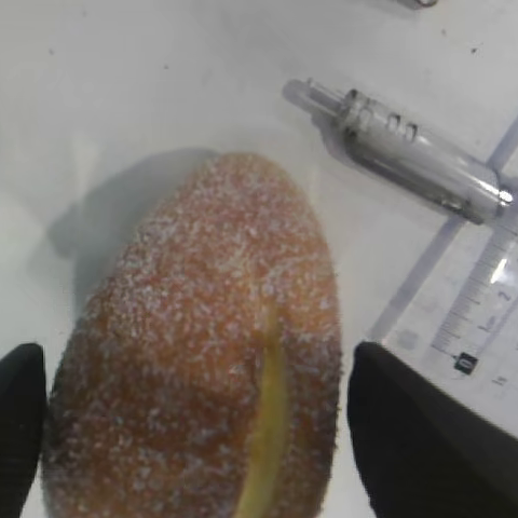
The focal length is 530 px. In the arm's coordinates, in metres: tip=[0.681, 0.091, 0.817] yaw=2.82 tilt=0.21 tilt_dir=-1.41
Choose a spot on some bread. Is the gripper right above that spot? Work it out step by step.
Bread: at (203, 346)
Spot straight below the gripper: (197, 381)
Error right in the picture ≈ 0.002 m
Error up in the picture ≈ 0.015 m
Picture right, in the arm's axes = (cos(yaw), sin(yaw)) = (cos(2.82), sin(2.82)) = (-0.949, 0.316)
Picture up, in the arm's axes = (-sin(yaw), cos(yaw)) = (-0.316, -0.949)
Move = error right × picture right + error up × picture up = 0.002 × (-0.949, 0.316) + 0.015 × (-0.316, -0.949) = (-0.007, -0.014) m
New position = tip + move = (0.681, 0.091) + (-0.007, -0.014) = (0.674, 0.077) m
Distance to move = √((-0.007)² + (-0.014)²) = 0.016 m
Lined up (within 0.02 m)? 0.016 < 0.02, so yes
